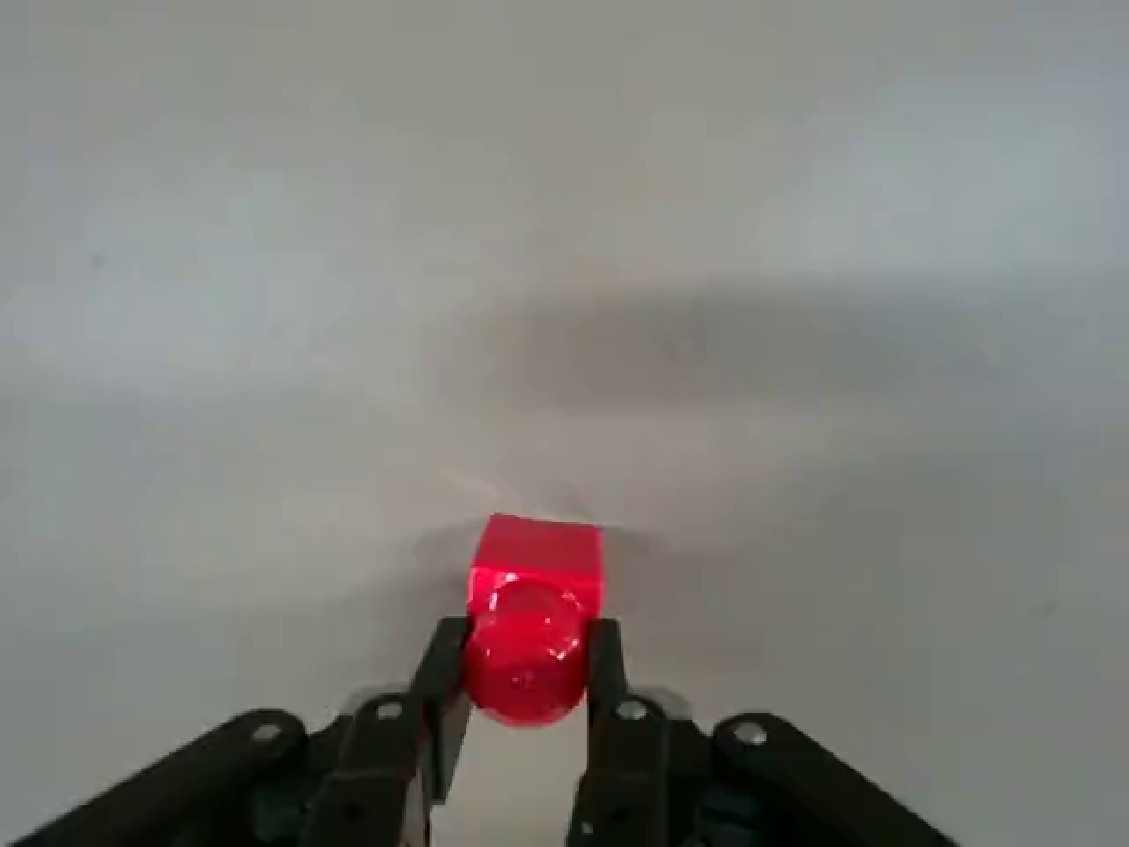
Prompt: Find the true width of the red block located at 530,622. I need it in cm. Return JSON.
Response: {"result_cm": 2.7}

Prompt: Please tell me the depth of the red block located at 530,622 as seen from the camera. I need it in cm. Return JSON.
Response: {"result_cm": 14.0}

